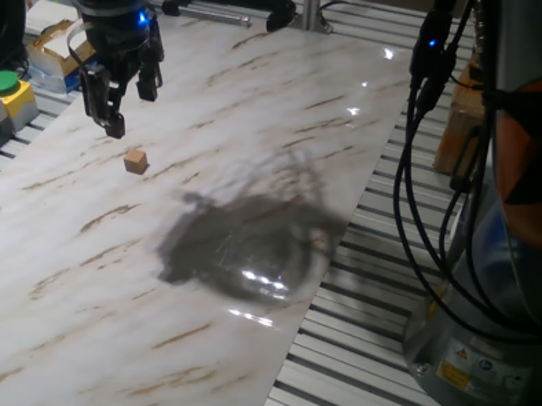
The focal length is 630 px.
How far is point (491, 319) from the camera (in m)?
0.677
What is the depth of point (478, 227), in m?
0.700
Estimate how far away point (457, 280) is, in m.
0.704
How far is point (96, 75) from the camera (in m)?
0.734
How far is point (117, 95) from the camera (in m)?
0.775
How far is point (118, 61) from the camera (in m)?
0.760
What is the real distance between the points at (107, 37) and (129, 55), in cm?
5.7
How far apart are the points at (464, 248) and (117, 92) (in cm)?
44.6
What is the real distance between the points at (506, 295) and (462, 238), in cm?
8.2
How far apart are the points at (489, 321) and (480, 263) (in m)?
0.063
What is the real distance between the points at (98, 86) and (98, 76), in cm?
1.1
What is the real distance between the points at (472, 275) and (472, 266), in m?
0.011
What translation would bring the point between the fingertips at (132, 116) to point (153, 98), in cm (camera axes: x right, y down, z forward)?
2.6, -2.9, 2.0
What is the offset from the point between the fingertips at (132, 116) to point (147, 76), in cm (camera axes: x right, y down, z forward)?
2.1, -5.3, -0.3
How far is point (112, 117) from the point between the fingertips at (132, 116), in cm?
6.2
